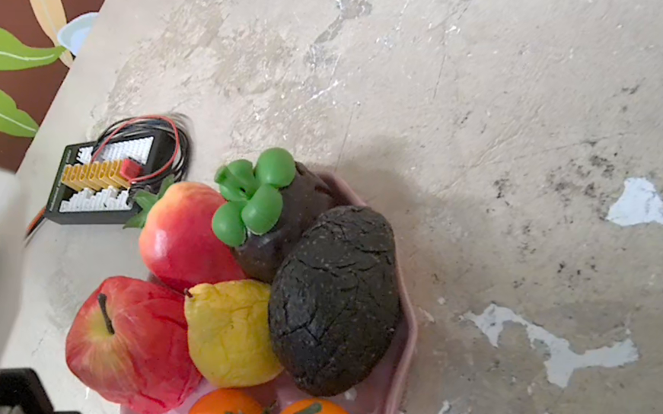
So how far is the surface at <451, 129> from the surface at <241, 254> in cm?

about 12.8 centimetres

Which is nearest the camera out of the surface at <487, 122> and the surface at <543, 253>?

the surface at <543, 253>

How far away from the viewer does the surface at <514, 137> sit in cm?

about 26.8 centimetres

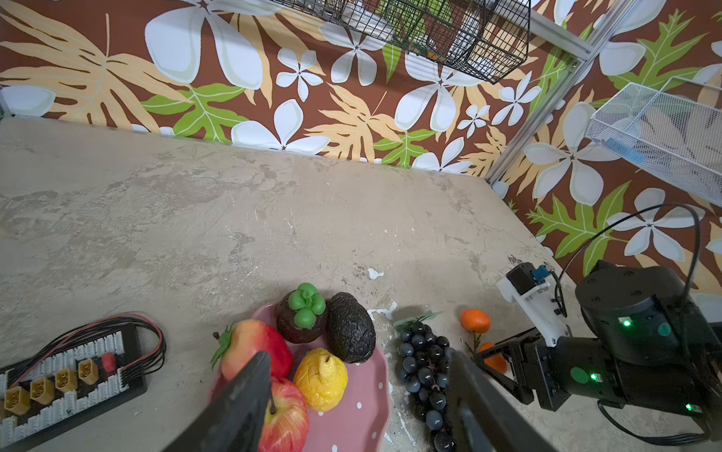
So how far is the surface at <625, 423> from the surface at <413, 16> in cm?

about 75.1 centimetres

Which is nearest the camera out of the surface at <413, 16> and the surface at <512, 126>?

the surface at <413, 16>

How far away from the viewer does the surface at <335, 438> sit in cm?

about 26.7 centimetres

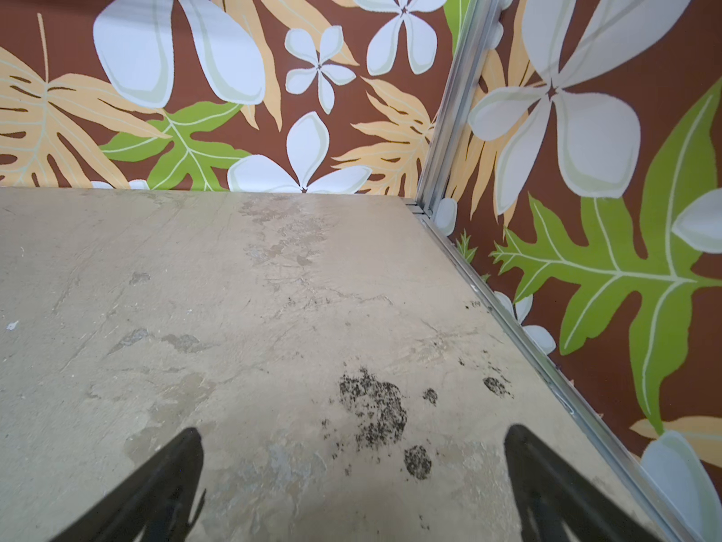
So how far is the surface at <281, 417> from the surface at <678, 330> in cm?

about 30.5 centimetres

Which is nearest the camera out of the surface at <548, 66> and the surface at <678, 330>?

the surface at <678, 330>

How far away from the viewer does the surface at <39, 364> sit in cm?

about 20.0 centimetres

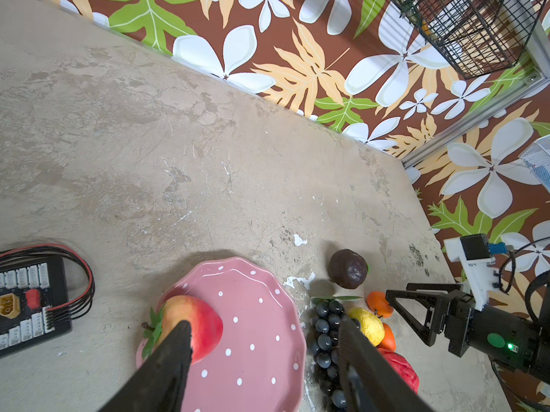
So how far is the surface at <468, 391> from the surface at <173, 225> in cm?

about 65.2 centimetres

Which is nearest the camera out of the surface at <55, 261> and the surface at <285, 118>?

the surface at <55, 261>

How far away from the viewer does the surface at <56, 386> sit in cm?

about 18.9 centimetres

